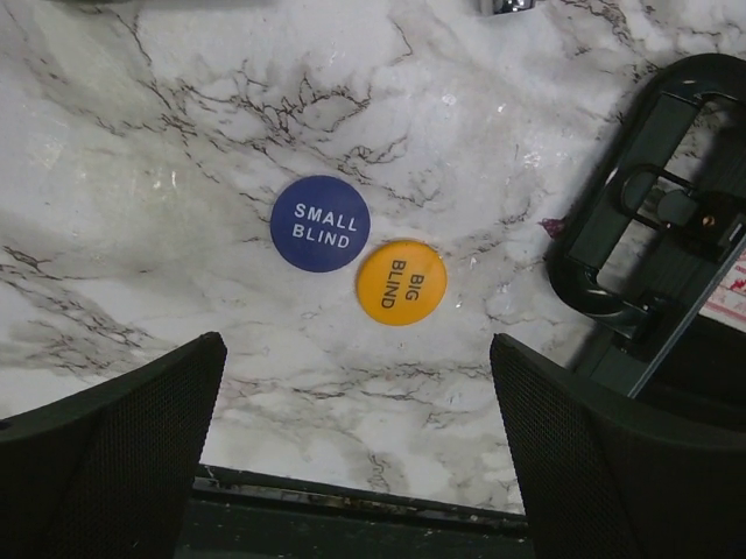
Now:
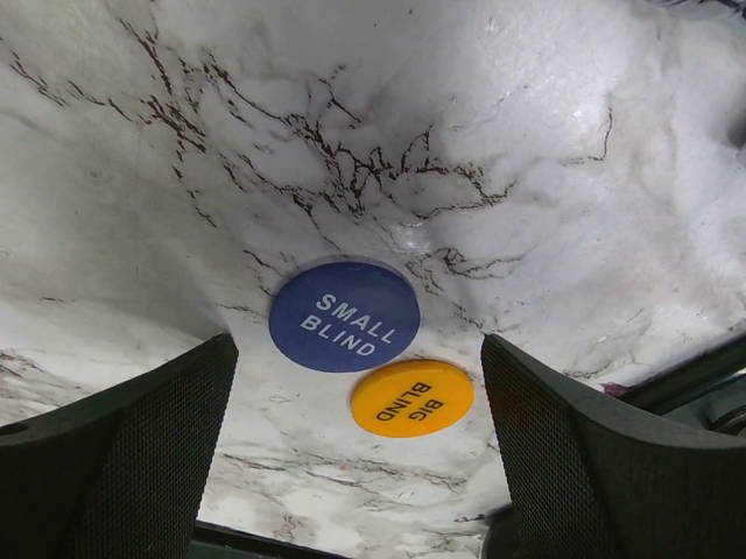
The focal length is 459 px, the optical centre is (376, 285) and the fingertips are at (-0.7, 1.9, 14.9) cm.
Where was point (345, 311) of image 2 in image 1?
[315, 213]
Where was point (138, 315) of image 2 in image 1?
[195, 266]
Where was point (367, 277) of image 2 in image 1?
[318, 185]
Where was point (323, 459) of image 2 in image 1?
[368, 372]
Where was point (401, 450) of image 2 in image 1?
[423, 342]
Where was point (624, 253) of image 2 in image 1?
[471, 107]
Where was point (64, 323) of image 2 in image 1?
[156, 289]
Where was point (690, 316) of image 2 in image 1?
[557, 138]
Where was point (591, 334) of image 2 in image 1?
[497, 180]
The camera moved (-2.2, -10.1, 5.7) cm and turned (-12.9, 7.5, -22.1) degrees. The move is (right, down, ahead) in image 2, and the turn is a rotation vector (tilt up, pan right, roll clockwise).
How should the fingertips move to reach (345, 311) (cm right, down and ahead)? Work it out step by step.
Same point in image 1: (315, 213)
Lens distortion: small
Without the rotation = (315, 213) rotated by (12.9, -7.5, 22.1) degrees = (303, 69)
Disparity in y = 69 - 311 = -242 px
Pixels from centre = 69 - 285 = -216 px
Depth = (focal length · move down - pixels from centre · move ahead) / disparity = (459 · (-10.1) - (-216) · 5.7) / (-242) = (-4635.9 - (-1231.2)) / (-242) = -3404.7 / (-242) = 14.1 cm
Right of the camera = (x - centre x) · depth / focal length = (345 - 376) · 14.1 / 459 = -1.0 cm
Down from the camera = (y - centre y) · depth / focal length = (311 - 285) · 14.1 / 459 = 0.8 cm
Offset = (right, down, depth) - fingertips = (-1.0, 0.8, 14.1) - (-0.7, 1.9, 14.9) = (-0.3, -1.1, -0.8) cm
If I closed now, would that point be between the fingertips? maybe
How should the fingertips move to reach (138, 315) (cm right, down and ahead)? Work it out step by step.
Same point in image 1: (195, 266)
Lens distortion: small
Without the rotation = (195, 266) rotated by (12.9, -7.5, 22.1) degrees = (155, 69)
Disparity in y = 69 - 315 = -246 px
Pixels from centre = 69 - 285 = -216 px
Depth = (focal length · move down - pixels from centre · move ahead) / disparity = (459 · (-10.1) - (-216) · 5.7) / (-246) = (-4635.9 - (-1231.2)) / (-246) = -3404.7 / (-246) = 13.8 cm
Right of the camera = (x - centre x) · depth / focal length = (138 - 376) · 13.8 / 459 = -7.2 cm
Down from the camera = (y - centre y) · depth / focal length = (315 - 285) · 13.8 / 459 = 0.9 cm
Offset = (right, down, depth) - fingertips = (-7.2, 0.9, 13.8) - (-0.7, 1.9, 14.9) = (-6.5, -1.0, -1.1) cm
If I closed now, would that point be between the fingertips? no
